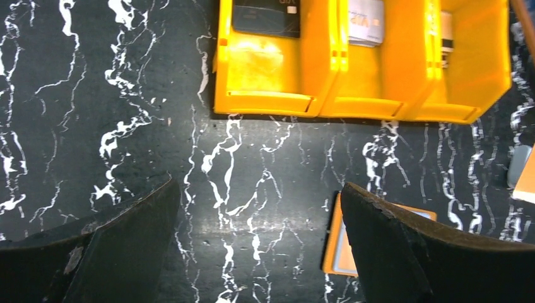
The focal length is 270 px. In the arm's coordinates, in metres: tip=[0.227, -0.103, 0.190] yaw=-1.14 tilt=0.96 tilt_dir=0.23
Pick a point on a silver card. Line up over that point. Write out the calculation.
Silver card: pixel (366, 19)
Spot straight below the gripper: (218, 176)
Error right in the picture ≈ 0.190 m
Error up in the picture ≈ 0.209 m
Picture right, in the arm's axes = (cos(yaw), sin(yaw)) = (cos(-1.14), sin(-1.14)) = (0.418, -0.909)
Picture up, in the arm's axes = (-sin(yaw), cos(yaw)) = (0.909, 0.418)
Move = error right * picture right + error up * picture up = 0.190 * (0.418, -0.909) + 0.209 * (0.909, 0.418) = (0.269, -0.085) m
New position = tip + move = (0.227, -0.103) + (0.269, -0.085) = (0.496, -0.188) m
Distance to move = sqrt(0.269^2 + (-0.085)^2) = 0.282 m
Lined up to begin with (within 0.02 m)? 0.282 >= 0.02, so no
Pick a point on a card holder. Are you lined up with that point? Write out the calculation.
Card holder: pixel (334, 247)
Spot straight below the gripper: (218, 176)
Error right in the picture ≈ 0.147 m
Error up in the picture ≈ -0.090 m
Picture right, in the arm's axes = (cos(yaw), sin(yaw)) = (cos(-1.14), sin(-1.14)) = (0.418, -0.909)
Picture up, in the arm's axes = (-sin(yaw), cos(yaw)) = (0.909, 0.418)
Move = error right * picture right + error up * picture up = 0.147 * (0.418, -0.909) + (-0.090) * (0.909, 0.418) = (-0.020, -0.171) m
New position = tip + move = (0.227, -0.103) + (-0.020, -0.171) = (0.207, -0.274) m
Distance to move = sqrt((-0.020)^2 + (-0.171)^2) = 0.172 m
Lined up (within 0.02 m)? 0.172 >= 0.02, so no
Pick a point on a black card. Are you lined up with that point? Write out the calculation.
Black card: pixel (265, 15)
Spot straight below the gripper: (218, 176)
Error right in the picture ≈ 0.054 m
Error up in the picture ≈ 0.196 m
Picture right, in the arm's axes = (cos(yaw), sin(yaw)) = (cos(-1.14), sin(-1.14)) = (0.418, -0.909)
Picture up, in the arm's axes = (-sin(yaw), cos(yaw)) = (0.909, 0.418)
Move = error right * picture right + error up * picture up = 0.054 * (0.418, -0.909) + 0.196 * (0.909, 0.418) = (0.201, 0.033) m
New position = tip + move = (0.227, -0.103) + (0.201, 0.033) = (0.428, -0.070) m
Distance to move = sqrt(0.201^2 + 0.033^2) = 0.204 m
Lined up (within 0.02 m)? 0.204 >= 0.02, so no
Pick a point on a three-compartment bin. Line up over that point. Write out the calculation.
Three-compartment bin: pixel (278, 95)
Spot straight below the gripper: (218, 176)
Error right in the picture ≈ 0.057 m
Error up in the picture ≈ 0.088 m
Picture right, in the arm's axes = (cos(yaw), sin(yaw)) = (cos(-1.14), sin(-1.14)) = (0.418, -0.909)
Picture up, in the arm's axes = (-sin(yaw), cos(yaw)) = (0.909, 0.418)
Move = error right * picture right + error up * picture up = 0.057 * (0.418, -0.909) + 0.088 * (0.909, 0.418) = (0.104, -0.015) m
New position = tip + move = (0.227, -0.103) + (0.104, -0.015) = (0.331, -0.118) m
Distance to move = sqrt(0.104^2 + (-0.015)^2) = 0.105 m
Lined up to begin with (within 0.02 m)? 0.105 >= 0.02, so no
